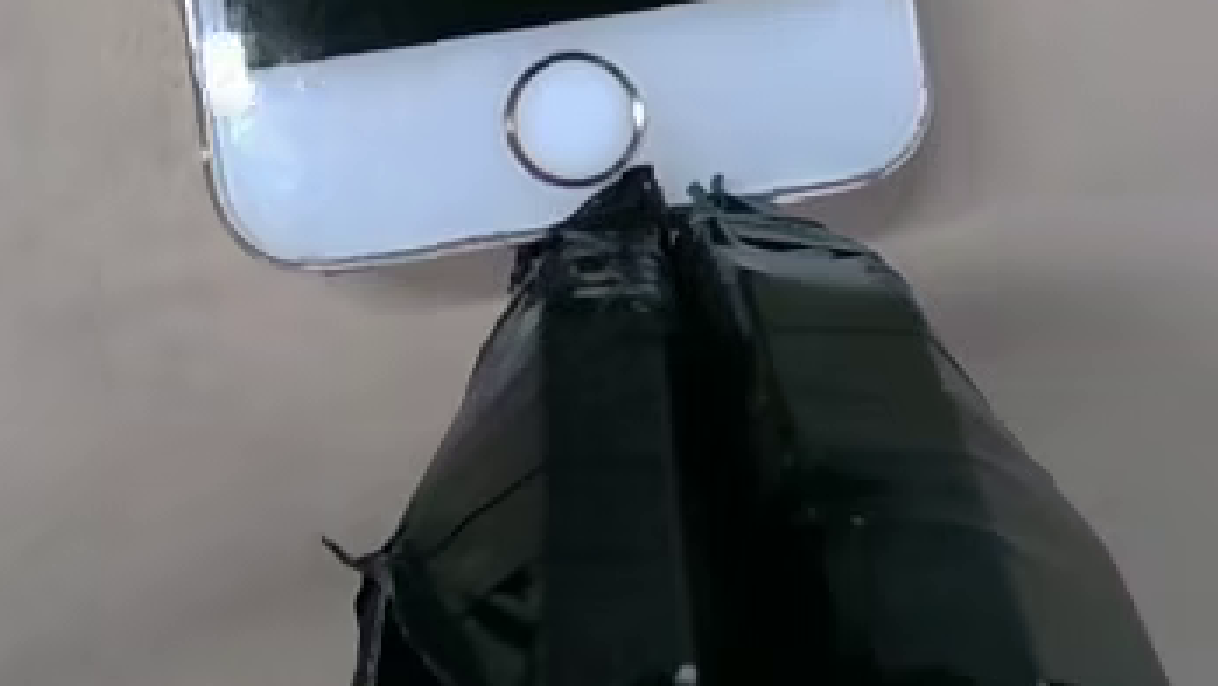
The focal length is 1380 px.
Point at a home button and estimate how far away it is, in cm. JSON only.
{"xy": [572, 113], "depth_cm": 11.7}
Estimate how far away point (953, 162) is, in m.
0.124
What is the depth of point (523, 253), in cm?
11.9
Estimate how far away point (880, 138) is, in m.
0.119
